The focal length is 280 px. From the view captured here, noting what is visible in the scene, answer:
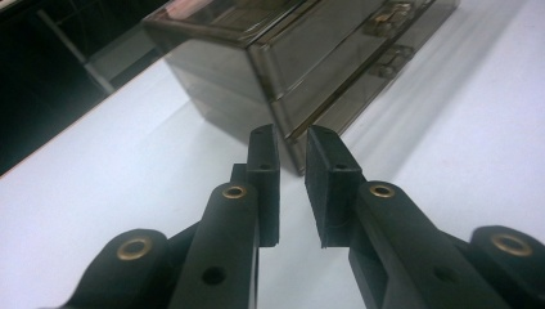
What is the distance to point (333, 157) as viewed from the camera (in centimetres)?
8.4

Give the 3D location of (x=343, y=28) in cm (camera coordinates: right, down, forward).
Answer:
(4.1, -7.2, 16.0)

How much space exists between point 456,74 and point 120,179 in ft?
1.00

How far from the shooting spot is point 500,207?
149mm

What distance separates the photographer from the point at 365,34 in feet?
0.58

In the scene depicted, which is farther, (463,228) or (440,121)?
(440,121)

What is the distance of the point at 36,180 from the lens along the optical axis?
30.4 centimetres

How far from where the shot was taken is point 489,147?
0.564 ft

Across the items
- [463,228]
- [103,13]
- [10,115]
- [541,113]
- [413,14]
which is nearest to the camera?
[463,228]

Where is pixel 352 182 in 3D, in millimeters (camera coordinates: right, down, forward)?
(23, 8, 79)

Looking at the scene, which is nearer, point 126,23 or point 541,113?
point 541,113

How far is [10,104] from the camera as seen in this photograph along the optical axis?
1430mm

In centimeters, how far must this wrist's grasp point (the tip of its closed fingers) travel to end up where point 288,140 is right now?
5.9

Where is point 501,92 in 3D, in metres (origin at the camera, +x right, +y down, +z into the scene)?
(0.162, -0.044, 0.195)

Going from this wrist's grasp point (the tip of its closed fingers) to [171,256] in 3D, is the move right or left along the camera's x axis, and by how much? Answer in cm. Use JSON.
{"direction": "left", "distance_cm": 3.3}

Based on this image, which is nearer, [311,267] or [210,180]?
[311,267]

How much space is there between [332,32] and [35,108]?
1925 millimetres

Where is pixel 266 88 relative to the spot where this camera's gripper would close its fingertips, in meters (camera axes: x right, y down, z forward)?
(-0.013, -0.036, 0.031)

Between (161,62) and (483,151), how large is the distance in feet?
1.30

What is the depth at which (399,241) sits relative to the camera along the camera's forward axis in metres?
0.06

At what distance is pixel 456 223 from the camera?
15.0cm

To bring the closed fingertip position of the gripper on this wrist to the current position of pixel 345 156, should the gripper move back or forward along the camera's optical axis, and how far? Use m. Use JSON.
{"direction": "back", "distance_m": 0.027}

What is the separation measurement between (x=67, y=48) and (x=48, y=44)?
27.1cm

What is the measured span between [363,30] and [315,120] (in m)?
0.06

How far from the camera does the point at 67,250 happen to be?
8.81 inches

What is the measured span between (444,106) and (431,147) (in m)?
0.04

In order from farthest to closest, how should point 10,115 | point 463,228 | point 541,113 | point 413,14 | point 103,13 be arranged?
point 103,13 → point 10,115 → point 413,14 → point 541,113 → point 463,228
